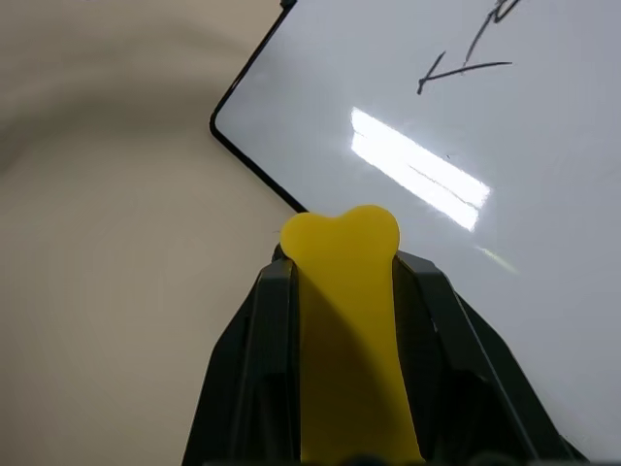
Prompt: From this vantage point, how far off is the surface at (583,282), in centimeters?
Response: 15.5

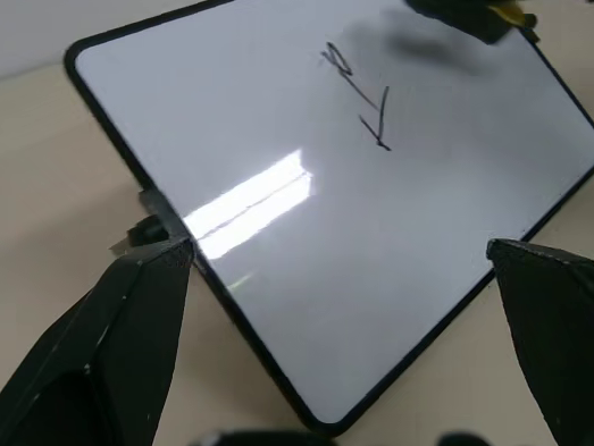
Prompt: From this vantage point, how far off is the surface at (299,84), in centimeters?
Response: 22.8

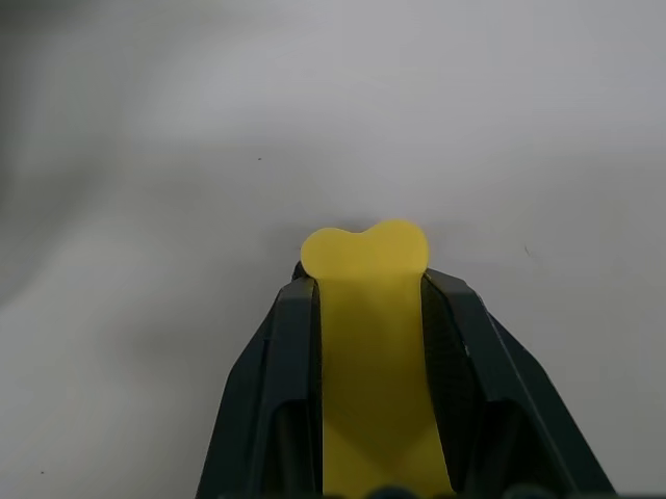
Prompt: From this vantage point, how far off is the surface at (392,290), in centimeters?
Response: 9.1

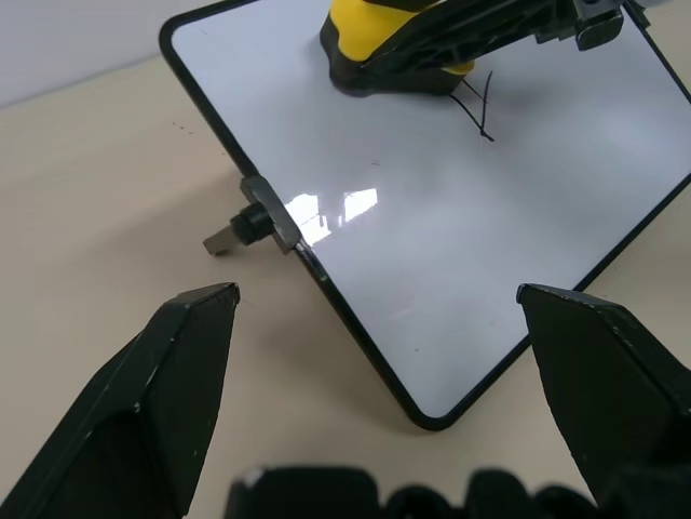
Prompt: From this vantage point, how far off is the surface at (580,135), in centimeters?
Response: 23.4

